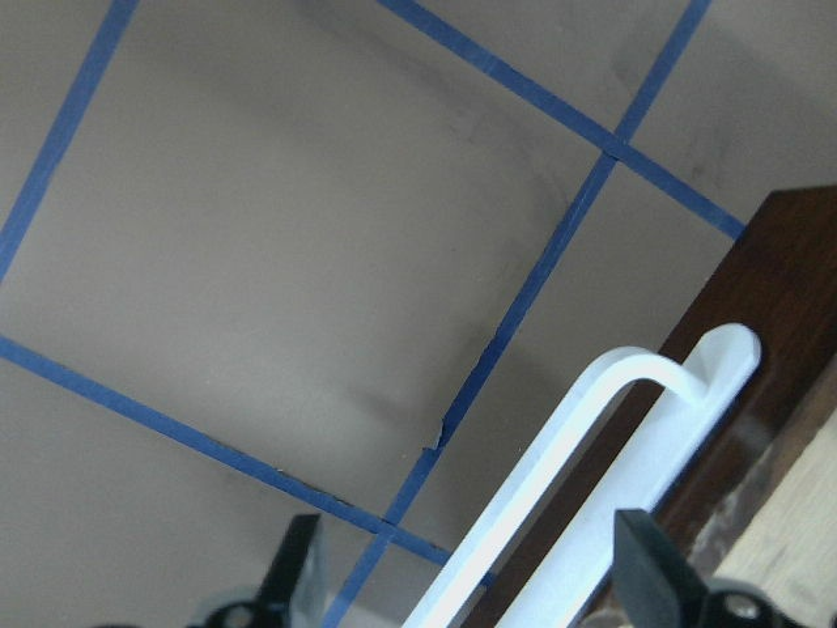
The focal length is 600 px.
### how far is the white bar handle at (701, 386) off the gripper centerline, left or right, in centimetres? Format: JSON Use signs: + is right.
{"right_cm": 6.9}

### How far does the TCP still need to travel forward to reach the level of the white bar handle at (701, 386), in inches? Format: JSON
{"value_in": 0.7}

